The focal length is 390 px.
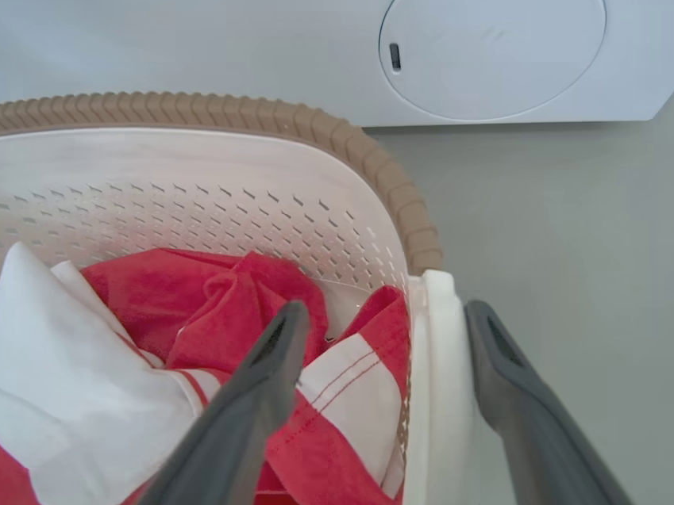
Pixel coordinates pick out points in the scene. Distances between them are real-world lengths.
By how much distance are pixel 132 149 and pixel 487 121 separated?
218mm

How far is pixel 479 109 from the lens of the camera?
0.26 meters

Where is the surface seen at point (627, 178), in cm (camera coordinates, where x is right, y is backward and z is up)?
(19.9, -25.1, 5.2)

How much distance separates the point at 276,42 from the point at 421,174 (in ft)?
0.41

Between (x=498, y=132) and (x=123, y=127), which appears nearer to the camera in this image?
(x=123, y=127)

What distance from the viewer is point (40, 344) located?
16.4 cm

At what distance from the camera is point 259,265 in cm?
20.2

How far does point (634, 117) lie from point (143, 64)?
0.32 metres

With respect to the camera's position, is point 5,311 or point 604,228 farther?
point 604,228

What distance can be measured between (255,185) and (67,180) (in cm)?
10.1

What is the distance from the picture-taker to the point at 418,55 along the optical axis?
0.739ft

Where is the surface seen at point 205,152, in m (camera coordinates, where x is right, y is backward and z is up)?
(-0.056, -0.177, 0.043)

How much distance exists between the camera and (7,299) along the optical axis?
17.2 cm

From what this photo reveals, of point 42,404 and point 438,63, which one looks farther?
point 438,63

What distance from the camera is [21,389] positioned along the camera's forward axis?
16.2 centimetres

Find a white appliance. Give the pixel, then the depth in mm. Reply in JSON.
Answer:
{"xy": [109, 32], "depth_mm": 233}

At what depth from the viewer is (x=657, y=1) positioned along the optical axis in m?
0.17

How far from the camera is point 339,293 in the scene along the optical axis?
206mm
